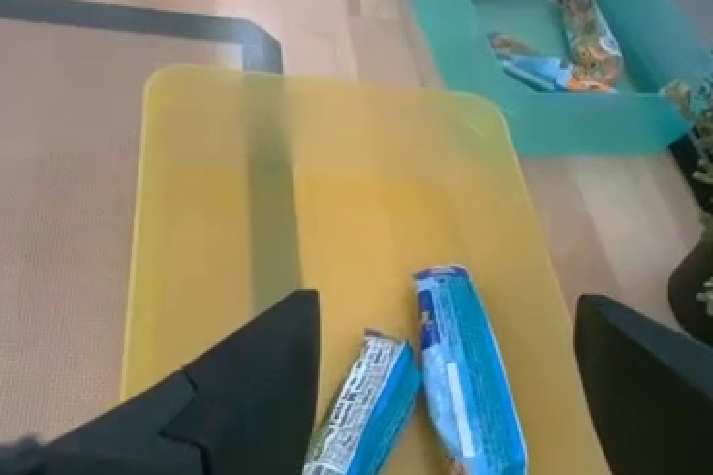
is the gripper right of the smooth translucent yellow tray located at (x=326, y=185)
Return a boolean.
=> true
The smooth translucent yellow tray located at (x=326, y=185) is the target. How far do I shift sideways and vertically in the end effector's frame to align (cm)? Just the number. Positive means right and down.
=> -4.9, 5.7
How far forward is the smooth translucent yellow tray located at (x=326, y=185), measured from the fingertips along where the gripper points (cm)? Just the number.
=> 26.0
